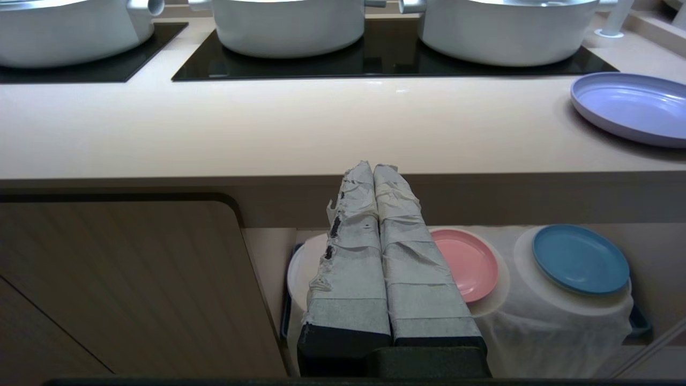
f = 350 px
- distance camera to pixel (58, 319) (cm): 64.9
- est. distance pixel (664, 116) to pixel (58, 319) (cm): 106.4
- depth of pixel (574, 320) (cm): 73.4
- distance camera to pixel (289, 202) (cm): 44.8
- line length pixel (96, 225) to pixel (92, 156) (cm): 9.6
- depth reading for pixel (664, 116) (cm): 50.0
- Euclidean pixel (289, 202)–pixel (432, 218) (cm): 18.8
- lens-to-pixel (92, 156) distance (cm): 45.4
